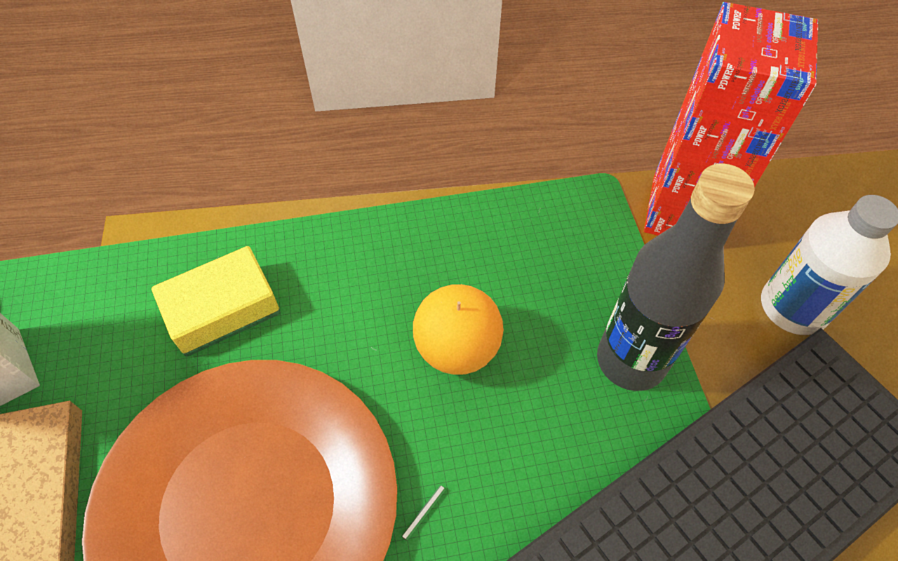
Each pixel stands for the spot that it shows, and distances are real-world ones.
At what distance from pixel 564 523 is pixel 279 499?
0.212 metres

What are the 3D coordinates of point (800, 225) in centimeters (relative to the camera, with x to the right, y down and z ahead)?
(33.4, -5.2, 66.3)

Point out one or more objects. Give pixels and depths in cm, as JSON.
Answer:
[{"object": "bottle", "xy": [831, 266], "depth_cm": 52.5}]

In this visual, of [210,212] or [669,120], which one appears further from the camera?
[669,120]

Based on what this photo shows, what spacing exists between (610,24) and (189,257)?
5.497 ft

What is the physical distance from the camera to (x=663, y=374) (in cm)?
55.4

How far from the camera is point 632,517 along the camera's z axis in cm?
50.8

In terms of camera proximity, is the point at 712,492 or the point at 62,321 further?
the point at 62,321

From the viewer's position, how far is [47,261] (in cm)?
63.7

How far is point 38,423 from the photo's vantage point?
533mm

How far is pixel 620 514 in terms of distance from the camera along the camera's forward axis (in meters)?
0.506

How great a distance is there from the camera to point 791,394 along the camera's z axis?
1.831 feet

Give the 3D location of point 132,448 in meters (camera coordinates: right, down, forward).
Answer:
(-0.242, 0.128, 0.532)

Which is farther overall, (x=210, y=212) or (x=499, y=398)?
(x=210, y=212)

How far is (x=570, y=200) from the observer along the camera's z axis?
0.676 meters

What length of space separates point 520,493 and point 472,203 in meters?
0.278

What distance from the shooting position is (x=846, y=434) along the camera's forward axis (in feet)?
1.765

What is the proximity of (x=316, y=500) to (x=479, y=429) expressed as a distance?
0.136 metres
